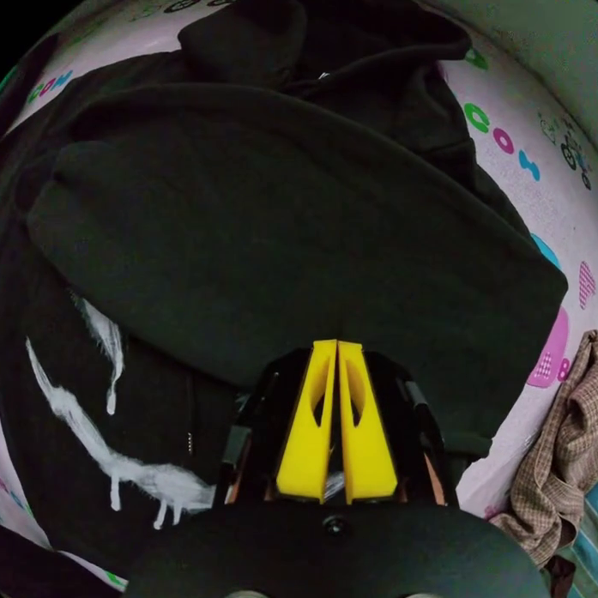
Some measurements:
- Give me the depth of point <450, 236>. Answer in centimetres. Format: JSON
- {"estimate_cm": 15.3}
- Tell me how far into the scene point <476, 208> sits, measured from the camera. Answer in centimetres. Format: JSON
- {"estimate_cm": 14.8}
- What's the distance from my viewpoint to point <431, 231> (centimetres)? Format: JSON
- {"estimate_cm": 15.3}
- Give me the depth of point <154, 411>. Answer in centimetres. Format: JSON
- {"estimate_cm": 15.6}
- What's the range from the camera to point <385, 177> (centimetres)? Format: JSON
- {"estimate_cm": 14.8}
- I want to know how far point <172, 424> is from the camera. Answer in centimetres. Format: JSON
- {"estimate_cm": 15.6}
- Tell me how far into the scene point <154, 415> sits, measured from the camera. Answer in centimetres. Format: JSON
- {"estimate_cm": 15.6}
